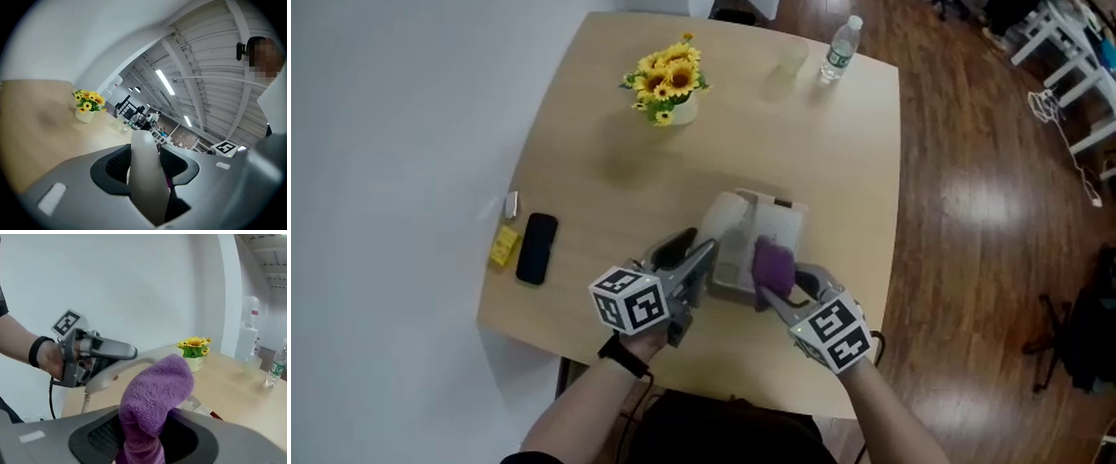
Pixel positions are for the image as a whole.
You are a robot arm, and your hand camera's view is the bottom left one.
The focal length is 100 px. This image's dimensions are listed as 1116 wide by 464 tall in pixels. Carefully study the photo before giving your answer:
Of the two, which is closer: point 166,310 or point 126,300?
point 126,300

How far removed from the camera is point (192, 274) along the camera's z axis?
2.820 ft

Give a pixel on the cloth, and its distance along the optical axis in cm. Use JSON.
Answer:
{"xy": [153, 402], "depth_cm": 7.7}

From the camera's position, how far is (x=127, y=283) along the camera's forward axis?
2.205ft

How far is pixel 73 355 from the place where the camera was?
159mm

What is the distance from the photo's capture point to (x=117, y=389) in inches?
17.38

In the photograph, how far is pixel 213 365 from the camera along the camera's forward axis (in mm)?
526

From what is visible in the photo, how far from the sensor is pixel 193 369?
486 mm

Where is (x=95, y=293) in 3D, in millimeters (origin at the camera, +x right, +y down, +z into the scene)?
(-317, -374, 608)

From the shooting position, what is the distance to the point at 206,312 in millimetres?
984

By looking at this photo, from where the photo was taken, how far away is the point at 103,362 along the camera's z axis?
0.679 ft

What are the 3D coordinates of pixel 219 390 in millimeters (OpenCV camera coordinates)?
(318, 168, 344)

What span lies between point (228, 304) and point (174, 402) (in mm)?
1196

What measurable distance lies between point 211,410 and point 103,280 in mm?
864

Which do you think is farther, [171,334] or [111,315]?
[171,334]

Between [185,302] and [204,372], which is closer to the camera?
[204,372]

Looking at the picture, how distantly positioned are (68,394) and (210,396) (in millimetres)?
643

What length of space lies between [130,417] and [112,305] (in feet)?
2.40
